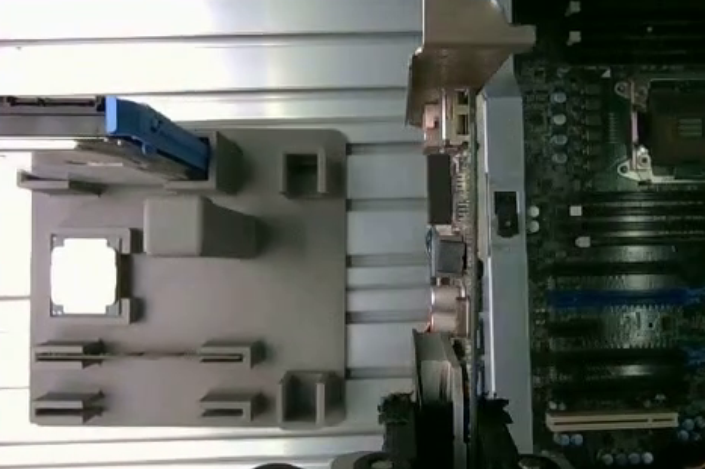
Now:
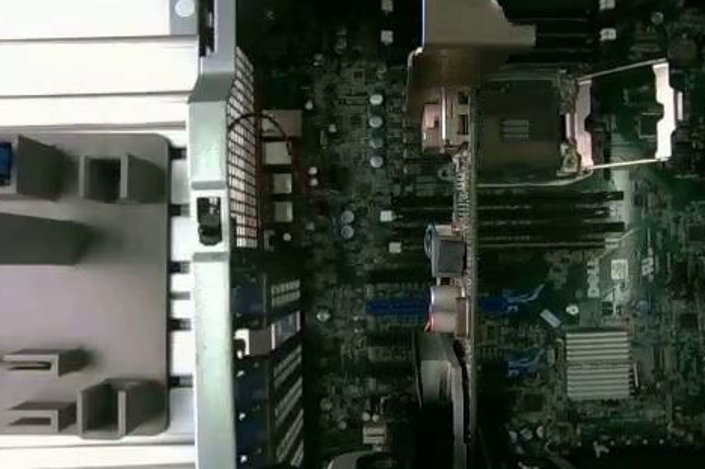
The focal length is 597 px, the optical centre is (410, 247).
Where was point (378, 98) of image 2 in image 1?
[561, 97]
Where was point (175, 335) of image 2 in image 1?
[352, 328]
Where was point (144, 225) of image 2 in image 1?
[322, 219]
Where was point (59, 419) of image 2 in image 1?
[251, 411]
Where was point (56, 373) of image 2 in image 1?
[248, 365]
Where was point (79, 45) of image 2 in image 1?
[254, 42]
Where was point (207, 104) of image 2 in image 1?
[504, 100]
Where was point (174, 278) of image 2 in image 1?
[350, 271]
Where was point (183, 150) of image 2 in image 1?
[359, 145]
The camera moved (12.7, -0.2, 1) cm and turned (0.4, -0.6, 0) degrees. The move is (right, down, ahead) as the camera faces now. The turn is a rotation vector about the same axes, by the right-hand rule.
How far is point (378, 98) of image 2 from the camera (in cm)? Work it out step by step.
Match in image 1: (561, 97)
Lens distortion: small
Corrected for the turn = (561, 97) rotated by (-0.4, 0.6, 0) degrees = (567, 101)
Disparity in x = 567 − 378 = 189 px
Pixels from centre = 567 − 410 = 157 px
Depth = (focal length × move right − pixels from centre × move ahead) ÷ disparity = (597 × 12.7 − 157 × 1) ÷ 189 = (7581.9 − 157) ÷ 189 = 7424.9 ÷ 189 = 39.3 cm
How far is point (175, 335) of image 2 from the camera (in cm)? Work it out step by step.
Match in image 1: (352, 328)
Lens distortion: small
Corrected for the turn = (352, 328) rotated by (-0.4, 0.6, 0) degrees = (358, 332)
Disparity in x = 358 − 175 = 183 px
Pixels from centre = 358 − 410 = -52 px
Depth = (focal length × move right − pixels from centre × move ahead) ÷ disparity = (597 × 12.7 − (-52) × 1) ÷ 183 = (7581.9 − (-52)) ÷ 183 = 7633.9 ÷ 183 = 41.7 cm
